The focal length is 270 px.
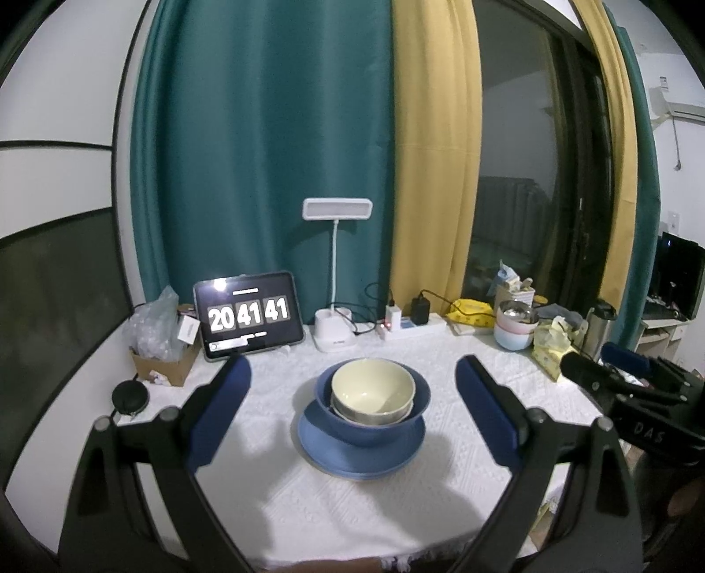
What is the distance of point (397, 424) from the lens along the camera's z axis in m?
0.306

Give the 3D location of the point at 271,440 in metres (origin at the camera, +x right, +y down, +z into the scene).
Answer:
(-0.127, 0.251, 0.369)

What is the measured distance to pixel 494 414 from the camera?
0.075 metres

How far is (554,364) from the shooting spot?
0.469 meters

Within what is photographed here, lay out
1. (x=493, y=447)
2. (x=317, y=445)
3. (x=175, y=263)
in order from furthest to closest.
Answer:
(x=175, y=263), (x=317, y=445), (x=493, y=447)

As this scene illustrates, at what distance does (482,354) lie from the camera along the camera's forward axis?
0.606 metres

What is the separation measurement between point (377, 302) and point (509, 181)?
3.218ft

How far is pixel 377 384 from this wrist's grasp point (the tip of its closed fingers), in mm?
303

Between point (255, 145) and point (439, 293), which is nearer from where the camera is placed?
point (255, 145)

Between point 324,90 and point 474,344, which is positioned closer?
point 324,90

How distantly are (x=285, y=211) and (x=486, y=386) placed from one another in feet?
2.017

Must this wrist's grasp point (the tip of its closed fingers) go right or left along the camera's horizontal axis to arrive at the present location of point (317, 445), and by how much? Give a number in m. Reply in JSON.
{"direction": "left", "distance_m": 0.050}

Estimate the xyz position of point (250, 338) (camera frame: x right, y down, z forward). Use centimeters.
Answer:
(-23.2, 12.5, 58.6)

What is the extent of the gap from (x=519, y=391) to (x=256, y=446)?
0.518 meters

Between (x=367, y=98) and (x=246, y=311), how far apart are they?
592mm

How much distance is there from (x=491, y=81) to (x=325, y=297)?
1.322 metres

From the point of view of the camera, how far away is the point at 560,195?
1.072 meters

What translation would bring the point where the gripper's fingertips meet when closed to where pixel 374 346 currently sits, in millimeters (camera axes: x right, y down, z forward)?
(59, 118, 528)

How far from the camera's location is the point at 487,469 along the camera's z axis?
303 millimetres

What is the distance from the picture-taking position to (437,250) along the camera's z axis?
68.1 centimetres

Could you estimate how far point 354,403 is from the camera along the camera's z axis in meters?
0.387

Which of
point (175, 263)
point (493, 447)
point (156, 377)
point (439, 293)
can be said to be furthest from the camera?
point (439, 293)

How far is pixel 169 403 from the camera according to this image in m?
0.401

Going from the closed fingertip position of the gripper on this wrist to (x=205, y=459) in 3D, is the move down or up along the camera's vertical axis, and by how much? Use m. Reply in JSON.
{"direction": "down", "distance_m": 0.022}

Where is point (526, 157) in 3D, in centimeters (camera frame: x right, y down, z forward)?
(90.3, -65.4, 106.0)

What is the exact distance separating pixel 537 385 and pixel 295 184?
2.373 ft

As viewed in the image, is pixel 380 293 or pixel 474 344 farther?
pixel 380 293
